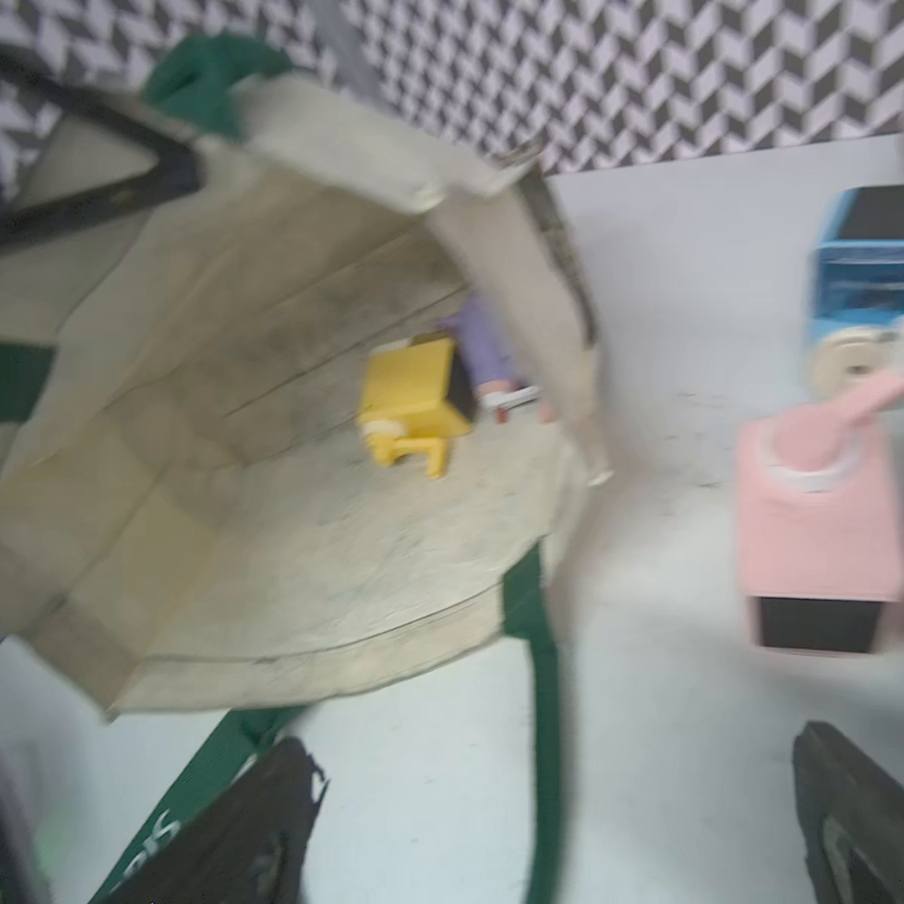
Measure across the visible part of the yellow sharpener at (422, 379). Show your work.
Physical size: about 7.8 cm
Edges: (408, 453), (431, 334)
Apparent size = sqrt((431 - 408)^2 + (453 - 334)^2) = 121 px
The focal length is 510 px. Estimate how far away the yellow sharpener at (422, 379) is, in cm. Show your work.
Distance from the camera = focal length * physical size / apparent size = 510 * 7.8 / 121 = 32.9 cm
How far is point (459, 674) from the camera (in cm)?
26.0
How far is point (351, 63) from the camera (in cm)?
66.8
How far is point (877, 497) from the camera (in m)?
0.177
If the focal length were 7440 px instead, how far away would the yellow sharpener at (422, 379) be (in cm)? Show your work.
Distance from the camera = focal length * physical size / apparent size = 7440 * 7.8 / 121 = 479.6 cm
